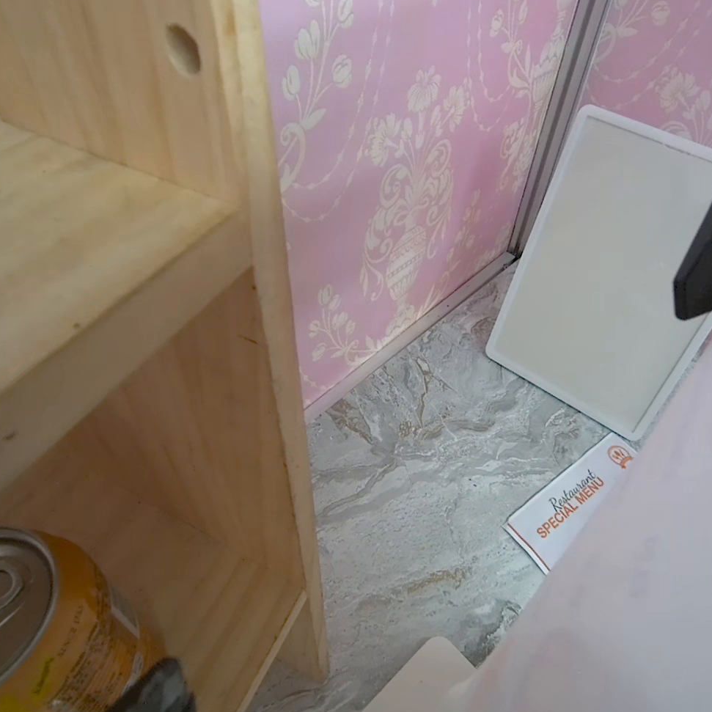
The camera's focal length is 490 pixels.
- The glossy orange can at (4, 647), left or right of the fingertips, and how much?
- Left by 5 in
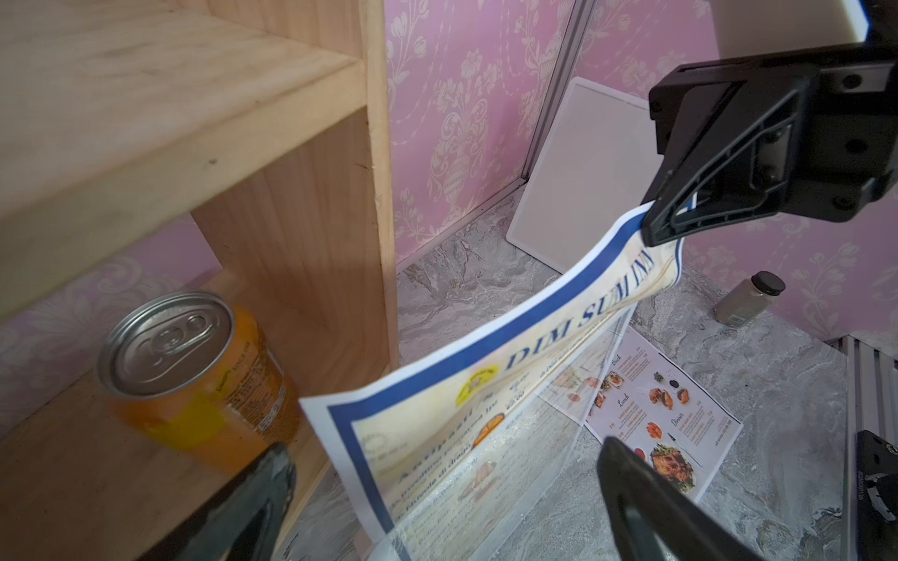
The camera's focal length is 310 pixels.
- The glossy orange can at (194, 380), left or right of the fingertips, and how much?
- Left by 4 in
